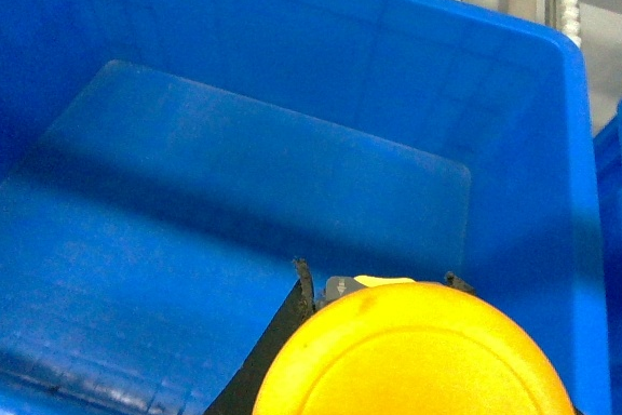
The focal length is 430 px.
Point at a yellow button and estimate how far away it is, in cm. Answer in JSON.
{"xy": [414, 374], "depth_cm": 6.0}
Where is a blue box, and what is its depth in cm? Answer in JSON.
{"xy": [199, 198], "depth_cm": 38.1}
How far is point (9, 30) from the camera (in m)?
0.327
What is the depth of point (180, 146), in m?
0.405
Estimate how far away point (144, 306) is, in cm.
32.8
